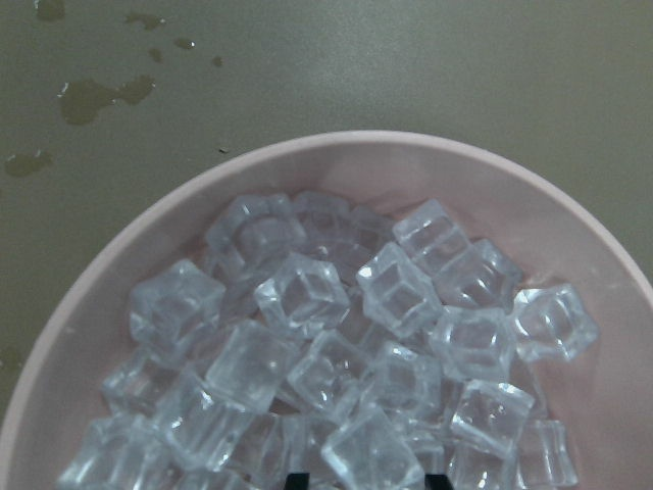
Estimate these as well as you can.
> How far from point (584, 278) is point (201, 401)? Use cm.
13.2
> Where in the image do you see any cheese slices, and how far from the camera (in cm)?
Not visible.
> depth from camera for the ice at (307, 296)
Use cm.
15.5
